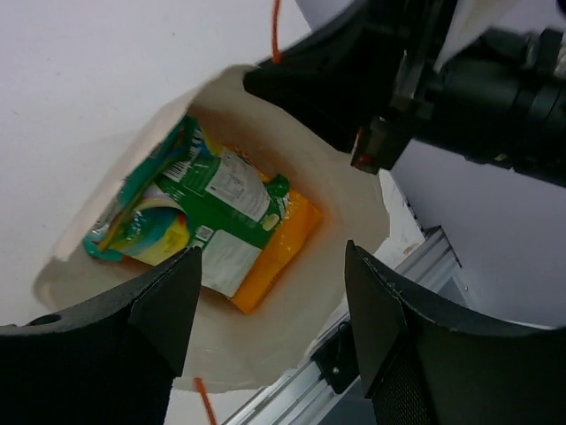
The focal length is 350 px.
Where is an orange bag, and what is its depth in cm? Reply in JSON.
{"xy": [282, 253], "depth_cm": 33.8}
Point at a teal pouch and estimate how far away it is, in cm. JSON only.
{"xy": [136, 188], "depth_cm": 26.2}
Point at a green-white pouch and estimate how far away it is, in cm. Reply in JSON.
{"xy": [233, 208], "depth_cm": 30.2}
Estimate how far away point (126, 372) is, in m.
0.086
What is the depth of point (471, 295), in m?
0.719
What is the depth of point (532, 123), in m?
0.132
